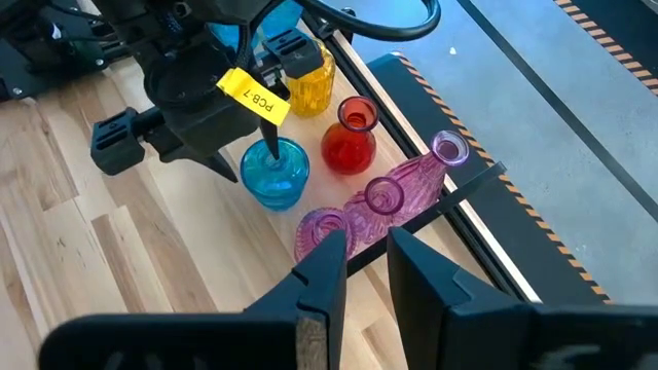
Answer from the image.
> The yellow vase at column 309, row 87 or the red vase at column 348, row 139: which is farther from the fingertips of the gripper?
The yellow vase.
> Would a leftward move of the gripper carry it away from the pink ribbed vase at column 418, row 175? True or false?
True.
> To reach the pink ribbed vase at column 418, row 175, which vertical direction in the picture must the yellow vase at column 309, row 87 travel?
Down.
